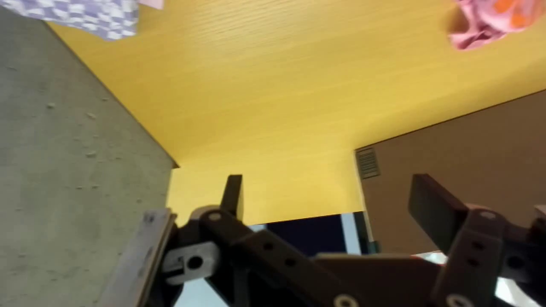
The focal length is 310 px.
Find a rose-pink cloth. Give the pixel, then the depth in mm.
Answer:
[490,26], 438 mm

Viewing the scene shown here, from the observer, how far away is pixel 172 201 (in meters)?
0.950

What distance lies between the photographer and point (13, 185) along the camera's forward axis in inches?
15.51

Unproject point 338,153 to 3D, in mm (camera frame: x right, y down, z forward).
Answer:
(160, -2, 765)

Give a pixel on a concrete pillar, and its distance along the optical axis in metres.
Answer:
[76,171], 0.496 metres

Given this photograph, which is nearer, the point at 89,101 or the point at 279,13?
the point at 279,13

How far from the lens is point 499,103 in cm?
63.5

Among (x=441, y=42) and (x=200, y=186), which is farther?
(x=200, y=186)

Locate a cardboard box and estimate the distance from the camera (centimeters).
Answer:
(461,149), 64.3 centimeters

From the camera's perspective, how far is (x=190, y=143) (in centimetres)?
71.0

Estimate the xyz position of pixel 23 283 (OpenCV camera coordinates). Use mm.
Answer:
(-305, 159, 383)

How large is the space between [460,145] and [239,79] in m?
0.472

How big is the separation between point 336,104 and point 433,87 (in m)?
0.180

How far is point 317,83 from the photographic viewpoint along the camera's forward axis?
1.873ft

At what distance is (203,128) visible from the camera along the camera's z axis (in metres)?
0.668

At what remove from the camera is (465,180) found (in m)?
0.612

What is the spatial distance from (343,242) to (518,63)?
2.024 m

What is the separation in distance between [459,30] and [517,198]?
316 mm

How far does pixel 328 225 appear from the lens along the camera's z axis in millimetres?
2479

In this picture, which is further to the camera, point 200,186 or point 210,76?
point 200,186
